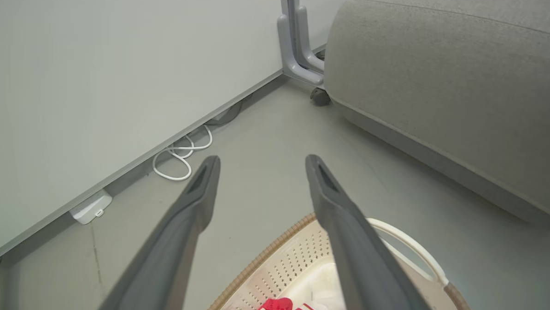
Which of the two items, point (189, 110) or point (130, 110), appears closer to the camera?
point (130, 110)

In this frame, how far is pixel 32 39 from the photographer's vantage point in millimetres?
339

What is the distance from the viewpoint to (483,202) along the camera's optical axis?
0.449 m

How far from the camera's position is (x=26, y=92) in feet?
1.216

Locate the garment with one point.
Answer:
(279,307)

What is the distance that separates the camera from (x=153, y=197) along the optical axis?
1.962 ft

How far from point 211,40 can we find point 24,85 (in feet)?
1.247

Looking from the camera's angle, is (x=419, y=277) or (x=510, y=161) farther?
(x=510, y=161)

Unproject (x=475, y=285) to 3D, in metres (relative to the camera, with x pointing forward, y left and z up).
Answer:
(0.374, -0.336, -0.218)

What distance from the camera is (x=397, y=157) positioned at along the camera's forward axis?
1.826 ft

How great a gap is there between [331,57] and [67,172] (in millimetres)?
654

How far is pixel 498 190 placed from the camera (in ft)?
1.191

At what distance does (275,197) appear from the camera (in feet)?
1.788

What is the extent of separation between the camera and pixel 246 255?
0.469 meters

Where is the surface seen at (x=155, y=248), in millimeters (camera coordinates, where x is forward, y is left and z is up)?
(61, 33, -26)

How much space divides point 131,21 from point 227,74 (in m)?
0.259

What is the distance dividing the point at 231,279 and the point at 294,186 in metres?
0.241

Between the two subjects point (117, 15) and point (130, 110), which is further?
point (130, 110)

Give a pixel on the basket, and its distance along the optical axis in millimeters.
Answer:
(292,267), 387 millimeters
